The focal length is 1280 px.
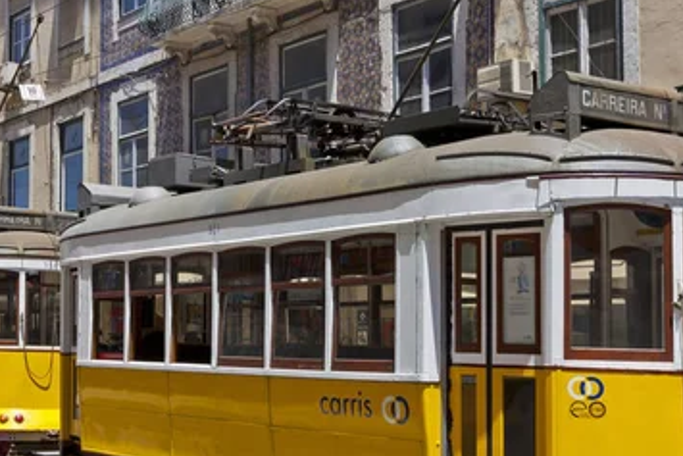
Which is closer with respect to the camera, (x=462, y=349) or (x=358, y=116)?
(x=462, y=349)

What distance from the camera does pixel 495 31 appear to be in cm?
1602

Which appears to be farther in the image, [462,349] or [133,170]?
[133,170]

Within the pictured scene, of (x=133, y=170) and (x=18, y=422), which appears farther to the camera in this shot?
(x=133, y=170)

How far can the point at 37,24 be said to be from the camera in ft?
85.4

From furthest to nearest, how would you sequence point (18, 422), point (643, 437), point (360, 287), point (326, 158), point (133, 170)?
1. point (133, 170)
2. point (18, 422)
3. point (326, 158)
4. point (360, 287)
5. point (643, 437)

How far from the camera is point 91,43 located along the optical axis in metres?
25.0

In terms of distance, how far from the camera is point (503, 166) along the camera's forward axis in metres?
8.25

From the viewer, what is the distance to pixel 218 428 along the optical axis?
34.7 feet

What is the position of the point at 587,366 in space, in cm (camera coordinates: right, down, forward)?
(151, 85, 788)

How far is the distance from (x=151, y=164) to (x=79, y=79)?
13204 millimetres

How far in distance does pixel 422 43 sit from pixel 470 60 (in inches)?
43.3

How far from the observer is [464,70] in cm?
1656

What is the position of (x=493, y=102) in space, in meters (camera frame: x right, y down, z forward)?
(1.14, -0.94, 9.71)

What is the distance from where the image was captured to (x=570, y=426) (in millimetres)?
7820

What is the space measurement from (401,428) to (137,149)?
1580 cm

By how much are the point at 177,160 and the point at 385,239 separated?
3960mm

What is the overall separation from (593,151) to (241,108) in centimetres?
1336

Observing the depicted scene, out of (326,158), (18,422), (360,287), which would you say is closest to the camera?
(360,287)

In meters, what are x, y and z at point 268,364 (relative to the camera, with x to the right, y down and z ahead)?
(-0.57, 1.07, 9.95)

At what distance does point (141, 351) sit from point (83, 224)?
1765mm

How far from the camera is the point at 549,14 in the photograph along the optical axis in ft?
50.7

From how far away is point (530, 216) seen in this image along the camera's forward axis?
320 inches
